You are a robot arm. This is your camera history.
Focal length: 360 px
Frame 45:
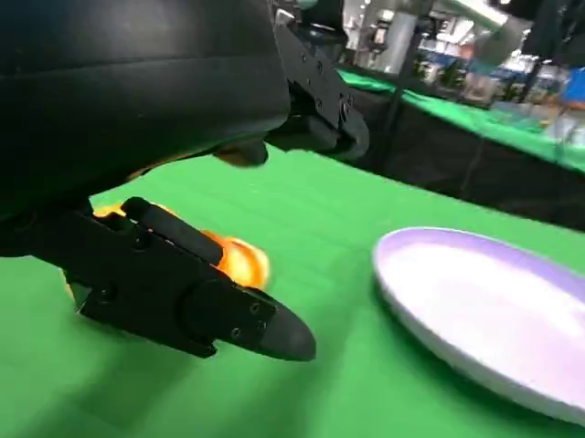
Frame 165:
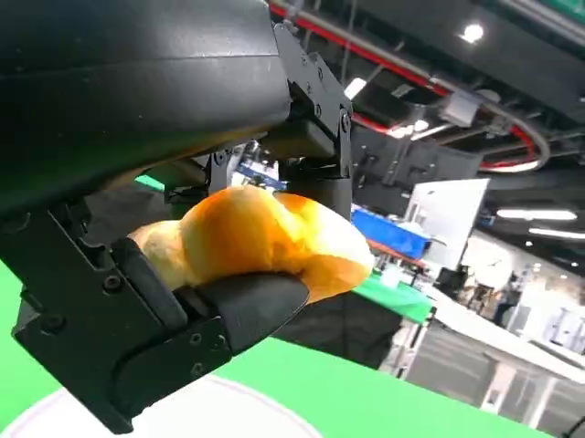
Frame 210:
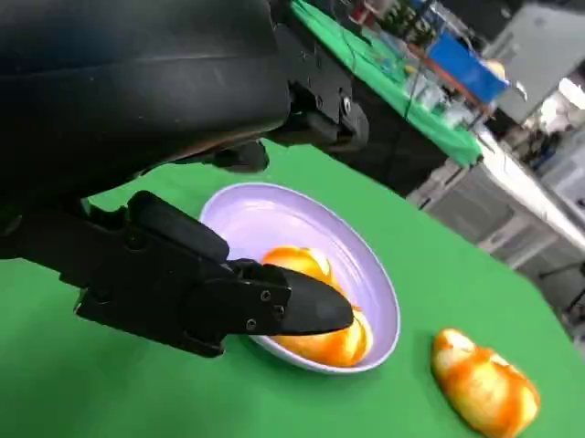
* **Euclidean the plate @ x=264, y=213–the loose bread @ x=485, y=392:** 26 centimeters
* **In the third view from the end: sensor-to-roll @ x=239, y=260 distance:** 20 centimeters
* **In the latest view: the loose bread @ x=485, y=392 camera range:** 31 centimeters
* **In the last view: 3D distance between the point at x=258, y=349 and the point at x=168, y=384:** 7 centimeters
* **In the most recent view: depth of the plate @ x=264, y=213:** 36 centimeters
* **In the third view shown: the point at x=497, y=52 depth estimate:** 144 centimeters
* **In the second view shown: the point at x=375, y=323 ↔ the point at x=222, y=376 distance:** 69 centimeters
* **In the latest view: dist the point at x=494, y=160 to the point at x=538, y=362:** 104 centimeters
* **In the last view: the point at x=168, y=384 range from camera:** 21 centimeters
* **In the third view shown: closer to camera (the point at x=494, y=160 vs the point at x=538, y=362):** the point at x=538, y=362
